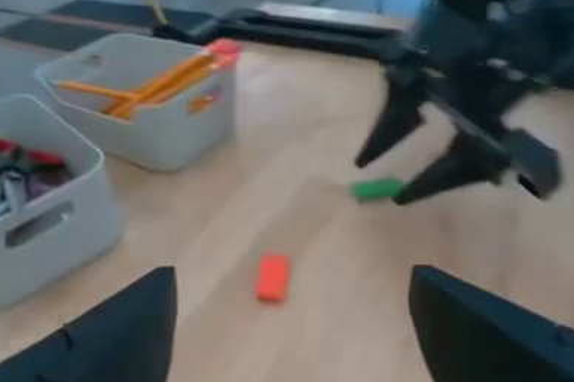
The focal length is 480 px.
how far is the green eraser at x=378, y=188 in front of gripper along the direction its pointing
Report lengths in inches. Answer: 12.9 in from the fingertips.
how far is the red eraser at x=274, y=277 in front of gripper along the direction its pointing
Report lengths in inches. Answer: 9.1 in from the fingertips.
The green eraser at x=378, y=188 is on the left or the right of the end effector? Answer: right
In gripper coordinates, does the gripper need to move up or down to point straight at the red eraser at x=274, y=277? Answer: For pointing at the red eraser at x=274, y=277, the required vertical shift in the gripper's own frame is down.
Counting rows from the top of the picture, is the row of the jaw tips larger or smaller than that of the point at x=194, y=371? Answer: The row number is smaller for the jaw tips.
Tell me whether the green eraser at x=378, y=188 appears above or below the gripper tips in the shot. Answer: The green eraser at x=378, y=188 appears above the gripper tips in the shot.
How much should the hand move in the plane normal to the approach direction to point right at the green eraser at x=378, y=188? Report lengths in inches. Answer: It's 4.1 in to the right and 3.1 in down.
